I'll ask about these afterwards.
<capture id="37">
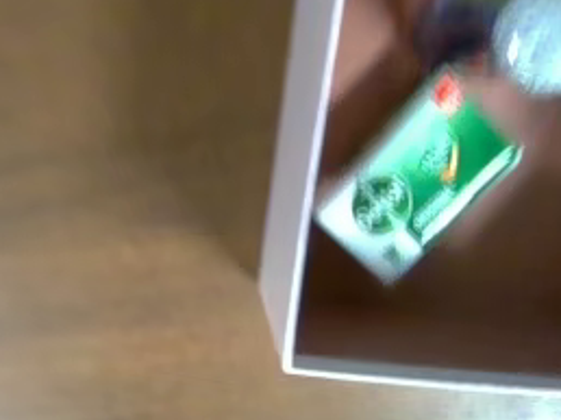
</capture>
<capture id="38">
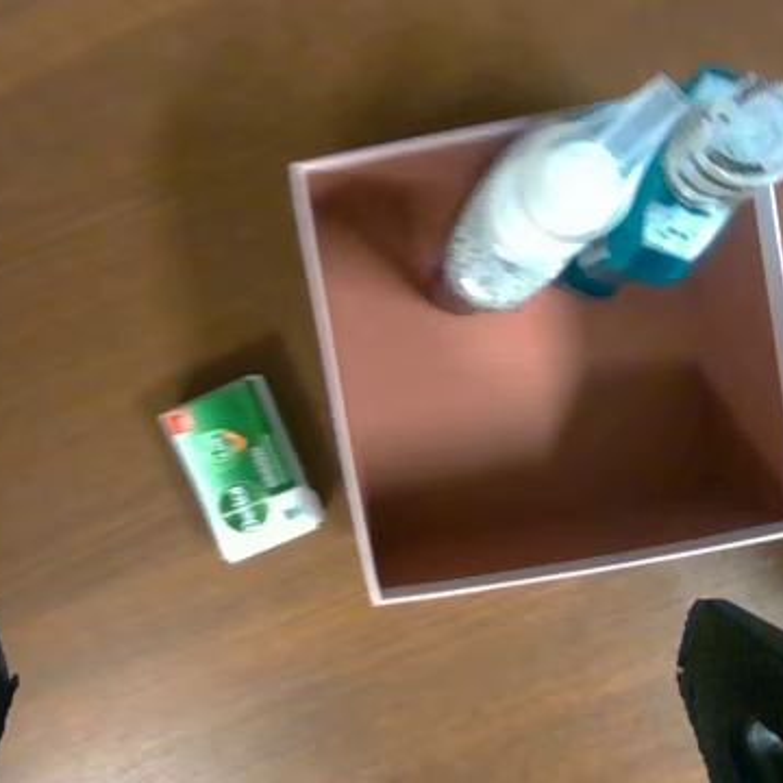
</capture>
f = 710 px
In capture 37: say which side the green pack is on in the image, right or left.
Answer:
right
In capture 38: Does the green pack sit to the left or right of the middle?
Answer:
left
